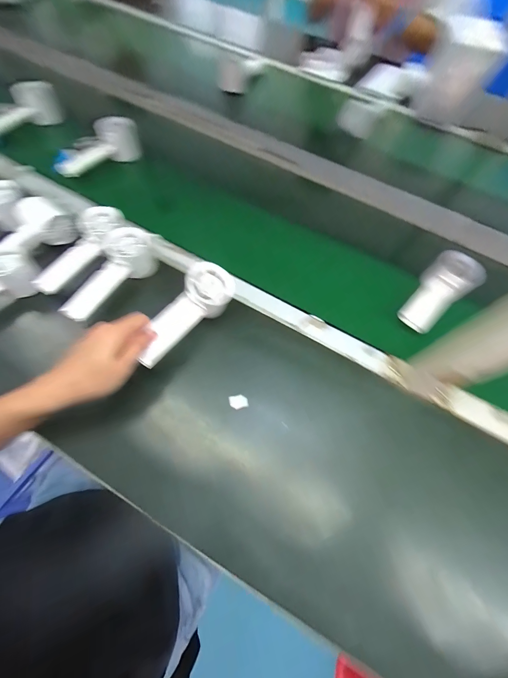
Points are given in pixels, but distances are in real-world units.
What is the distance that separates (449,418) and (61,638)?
596 mm

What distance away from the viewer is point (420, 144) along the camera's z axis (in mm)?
804

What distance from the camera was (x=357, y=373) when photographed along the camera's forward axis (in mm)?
449

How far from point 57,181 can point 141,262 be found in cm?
32.3

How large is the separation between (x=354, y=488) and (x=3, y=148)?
3.148 feet

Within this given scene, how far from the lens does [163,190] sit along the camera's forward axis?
2.095 feet

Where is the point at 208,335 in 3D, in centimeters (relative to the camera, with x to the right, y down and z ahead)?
(-6.9, -0.6, 41.7)

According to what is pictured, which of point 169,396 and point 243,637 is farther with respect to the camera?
point 243,637

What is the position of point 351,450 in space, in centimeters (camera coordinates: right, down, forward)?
(16.3, 18.6, 45.9)

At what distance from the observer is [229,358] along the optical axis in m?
0.44

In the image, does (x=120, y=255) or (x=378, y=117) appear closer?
(x=120, y=255)

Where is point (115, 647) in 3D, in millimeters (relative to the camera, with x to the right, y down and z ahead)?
(-177, 393, 349)

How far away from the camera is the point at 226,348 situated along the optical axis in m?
0.43

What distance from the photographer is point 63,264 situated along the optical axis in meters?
0.42

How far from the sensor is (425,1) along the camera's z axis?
0.84m

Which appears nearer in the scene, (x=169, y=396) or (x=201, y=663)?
(x=169, y=396)

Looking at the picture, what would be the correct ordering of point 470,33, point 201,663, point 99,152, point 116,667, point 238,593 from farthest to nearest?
point 238,593, point 201,663, point 470,33, point 99,152, point 116,667

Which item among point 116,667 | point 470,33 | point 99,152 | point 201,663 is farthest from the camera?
point 201,663

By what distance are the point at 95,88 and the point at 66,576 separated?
3.625 feet

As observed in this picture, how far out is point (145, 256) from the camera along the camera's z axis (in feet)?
1.36

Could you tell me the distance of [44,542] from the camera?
1.311ft

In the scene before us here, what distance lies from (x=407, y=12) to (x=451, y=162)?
50.3 cm

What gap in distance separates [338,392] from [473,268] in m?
0.30
